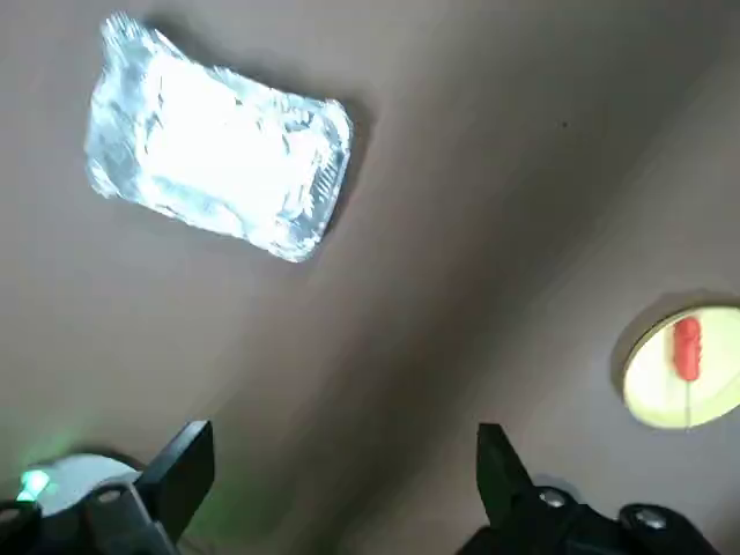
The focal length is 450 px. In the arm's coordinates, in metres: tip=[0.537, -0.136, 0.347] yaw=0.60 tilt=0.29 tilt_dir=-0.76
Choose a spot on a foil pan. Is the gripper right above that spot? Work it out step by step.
Foil pan: at (235, 156)
Spot straight below the gripper: (348, 201)
Offset right in the picture ≈ -0.110 m
Offset up in the picture ≈ 0.051 m
Picture right, in the arm's axes = (cos(yaw), sin(yaw)) = (cos(0.60), sin(0.60)) = (0.825, 0.565)
Picture up, in the arm's axes = (-sin(yaw), cos(yaw)) = (-0.565, 0.825)
Move = offset right * picture right + offset up * picture up = -0.110 * (0.825, 0.565) + 0.051 * (-0.565, 0.825) = (-0.120, -0.020) m
Goal = tip + move = (0.537, -0.136) + (-0.120, -0.020) = (0.417, -0.156) m
Length of the move = sqrt((-0.120)^2 + (-0.020)^2) = 0.122 m
Lined up (within 0.02 m)? 0.122 >= 0.02, so no
